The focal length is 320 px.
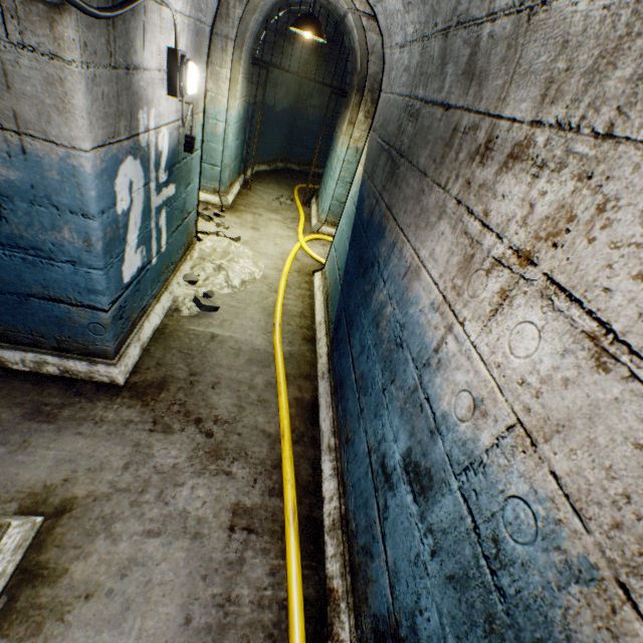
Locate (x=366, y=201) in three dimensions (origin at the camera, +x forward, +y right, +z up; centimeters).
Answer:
(300, 42, 112)

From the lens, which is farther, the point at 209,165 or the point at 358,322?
the point at 209,165

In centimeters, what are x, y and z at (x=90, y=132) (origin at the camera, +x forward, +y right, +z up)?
(153, -110, 90)

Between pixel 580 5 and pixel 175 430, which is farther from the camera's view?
pixel 175 430

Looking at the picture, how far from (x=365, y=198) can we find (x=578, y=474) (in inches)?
110

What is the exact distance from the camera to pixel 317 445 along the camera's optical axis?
249 cm

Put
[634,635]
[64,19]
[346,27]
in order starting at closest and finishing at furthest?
[634,635], [64,19], [346,27]

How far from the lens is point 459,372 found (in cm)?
120

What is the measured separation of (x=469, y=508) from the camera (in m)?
1.02

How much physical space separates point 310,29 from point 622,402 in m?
4.51

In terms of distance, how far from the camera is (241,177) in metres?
6.93

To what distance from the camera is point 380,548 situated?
1.49 meters

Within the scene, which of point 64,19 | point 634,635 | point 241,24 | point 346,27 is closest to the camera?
point 634,635

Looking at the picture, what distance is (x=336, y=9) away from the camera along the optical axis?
454 cm

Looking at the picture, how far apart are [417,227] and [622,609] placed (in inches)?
63.5

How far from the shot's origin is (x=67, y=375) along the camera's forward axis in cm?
231

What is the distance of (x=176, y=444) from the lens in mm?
2186

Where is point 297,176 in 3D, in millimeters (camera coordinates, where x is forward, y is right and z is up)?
(8828, -648, 3986)

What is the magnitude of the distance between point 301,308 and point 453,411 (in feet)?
9.29

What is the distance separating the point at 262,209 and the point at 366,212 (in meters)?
3.71

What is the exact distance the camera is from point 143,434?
2.17 m

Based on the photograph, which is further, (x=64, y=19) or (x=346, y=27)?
(x=346, y=27)

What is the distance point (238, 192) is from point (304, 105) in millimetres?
3801
